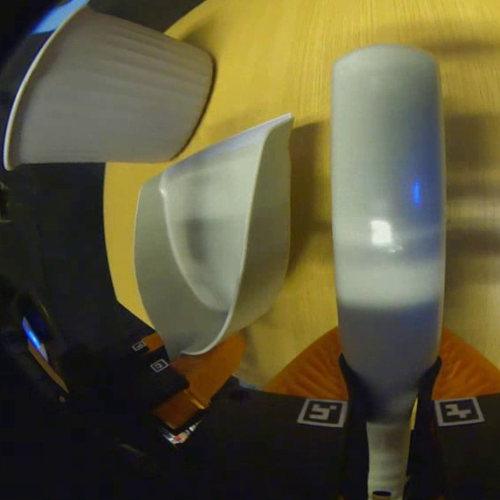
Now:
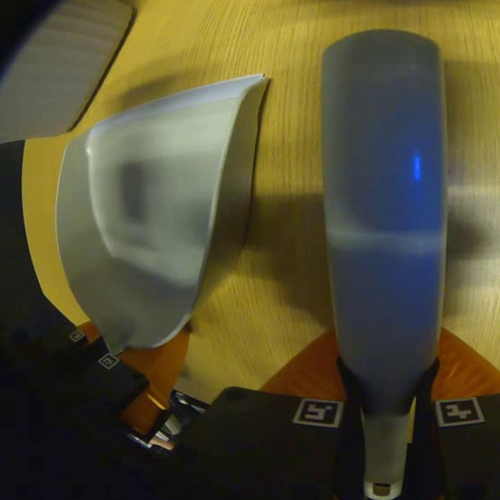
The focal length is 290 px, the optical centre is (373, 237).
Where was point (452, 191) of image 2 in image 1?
[468, 207]
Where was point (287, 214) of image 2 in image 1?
hidden
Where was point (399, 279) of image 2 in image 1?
moved
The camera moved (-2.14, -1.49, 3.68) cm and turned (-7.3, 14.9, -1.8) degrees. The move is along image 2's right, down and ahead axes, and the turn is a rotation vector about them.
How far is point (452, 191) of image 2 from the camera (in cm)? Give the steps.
Match in image 1: (468, 207)
Lens distortion: too large to triangulate
Depth ≈ 11.7 cm
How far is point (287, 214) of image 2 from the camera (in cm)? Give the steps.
Match in image 1: hidden, so can't triangulate
Depth ≈ 13.0 cm
